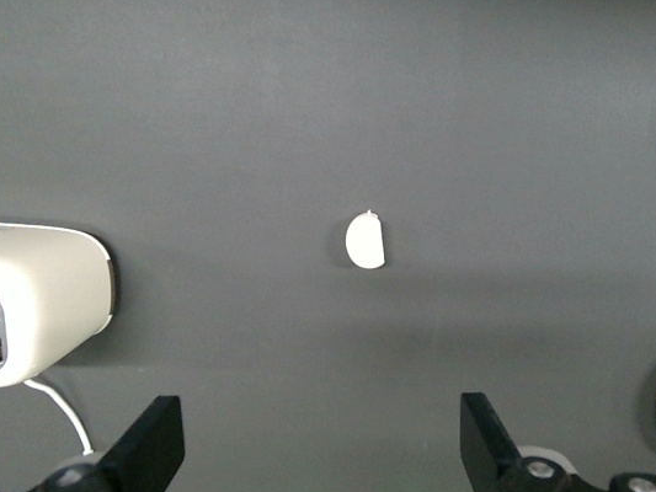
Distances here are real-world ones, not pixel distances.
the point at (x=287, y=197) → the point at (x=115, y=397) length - 35.2 cm
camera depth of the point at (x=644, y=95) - 53.9 cm
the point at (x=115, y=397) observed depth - 63.9 cm
